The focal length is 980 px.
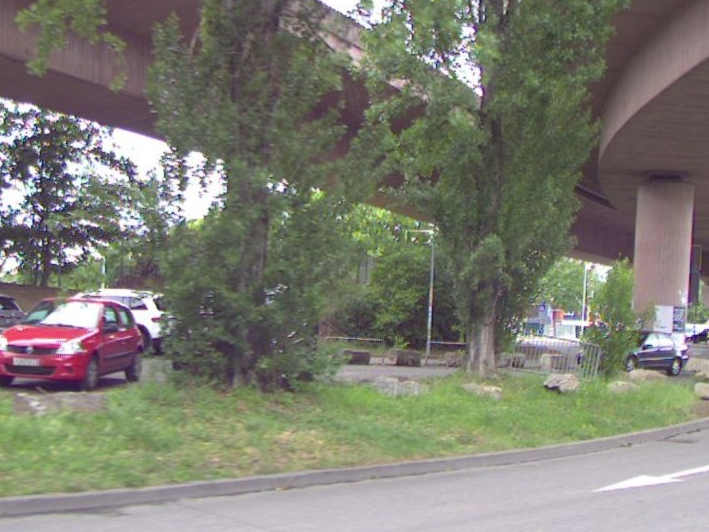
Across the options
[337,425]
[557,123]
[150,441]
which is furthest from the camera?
[557,123]

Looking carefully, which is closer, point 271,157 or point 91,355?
point 271,157

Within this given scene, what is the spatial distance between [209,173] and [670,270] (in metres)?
30.3

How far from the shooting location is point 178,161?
13.8 m

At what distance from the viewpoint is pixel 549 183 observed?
20.8 metres

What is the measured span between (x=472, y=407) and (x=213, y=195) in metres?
5.14

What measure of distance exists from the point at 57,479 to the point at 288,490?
7.19 feet

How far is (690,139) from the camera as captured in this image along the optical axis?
37.6 meters

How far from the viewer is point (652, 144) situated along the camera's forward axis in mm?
38927

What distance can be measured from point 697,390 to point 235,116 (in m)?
15.1

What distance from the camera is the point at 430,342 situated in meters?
38.8

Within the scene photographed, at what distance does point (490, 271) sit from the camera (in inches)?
871

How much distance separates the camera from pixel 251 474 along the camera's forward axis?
994cm

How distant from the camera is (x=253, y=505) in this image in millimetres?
8345

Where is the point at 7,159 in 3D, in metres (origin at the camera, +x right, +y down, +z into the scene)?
(-12.66, -3.82, 34.85)

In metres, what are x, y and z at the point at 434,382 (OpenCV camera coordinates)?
(1.34, 1.98, 17.75)

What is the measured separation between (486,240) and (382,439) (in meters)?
8.77

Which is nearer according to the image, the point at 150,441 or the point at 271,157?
the point at 150,441

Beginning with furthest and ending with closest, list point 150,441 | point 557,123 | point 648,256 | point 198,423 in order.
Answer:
point 648,256
point 557,123
point 198,423
point 150,441

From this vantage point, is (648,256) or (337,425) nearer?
(337,425)

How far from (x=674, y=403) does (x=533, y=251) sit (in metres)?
3.94

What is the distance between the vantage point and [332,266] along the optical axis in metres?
14.6

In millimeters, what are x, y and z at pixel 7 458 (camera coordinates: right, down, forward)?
(-3316, 1765, 8981)
